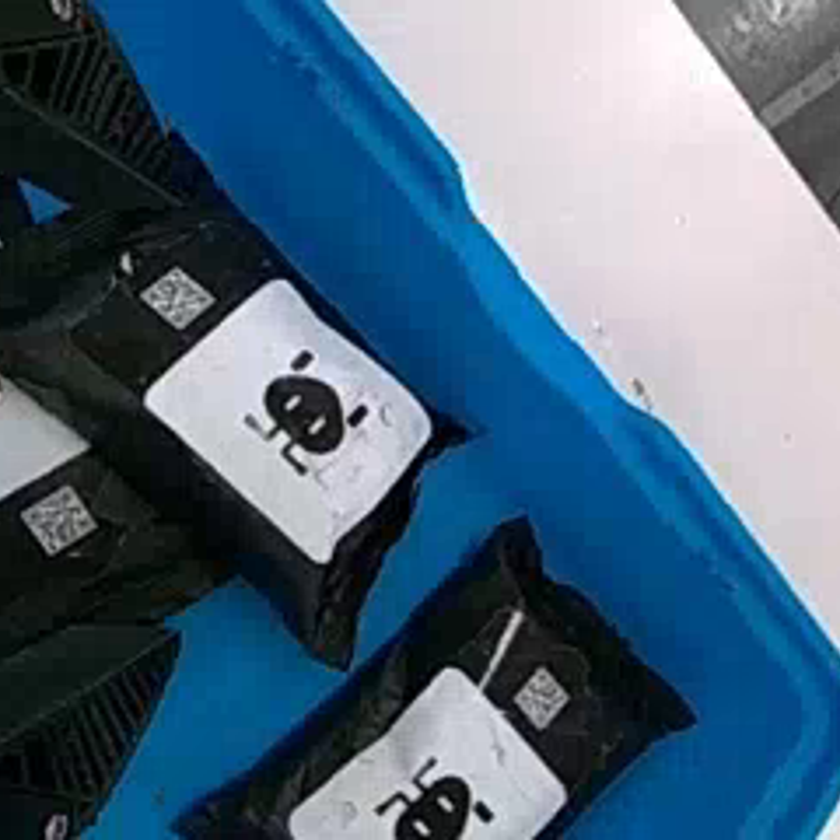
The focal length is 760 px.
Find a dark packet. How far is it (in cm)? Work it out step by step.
Position in the image: (141, 309)
Edges: (36, 231), (396, 537)
Size in pixels = √((396 - 36)² + (537 - 231)²) = 472 px
Real size ≈ 12.7 cm
Distance = focal length · real size / size in pixels = 760 · 12.7 / 472 = 20.4 cm
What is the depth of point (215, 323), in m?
0.202
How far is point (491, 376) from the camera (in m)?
0.226
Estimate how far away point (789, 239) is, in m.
0.340
